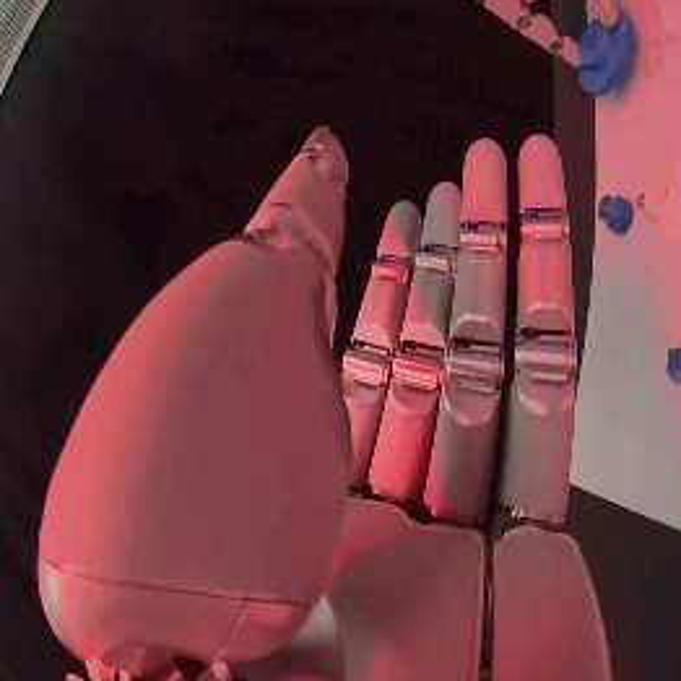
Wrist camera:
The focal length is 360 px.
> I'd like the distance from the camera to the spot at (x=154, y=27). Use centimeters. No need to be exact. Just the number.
68
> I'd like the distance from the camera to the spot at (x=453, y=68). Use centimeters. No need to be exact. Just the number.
59
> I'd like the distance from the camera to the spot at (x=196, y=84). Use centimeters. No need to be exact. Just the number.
64
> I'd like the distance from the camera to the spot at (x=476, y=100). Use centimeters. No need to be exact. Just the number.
59
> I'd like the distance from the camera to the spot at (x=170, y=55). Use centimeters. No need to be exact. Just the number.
66
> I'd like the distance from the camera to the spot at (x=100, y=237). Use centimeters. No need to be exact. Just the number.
62
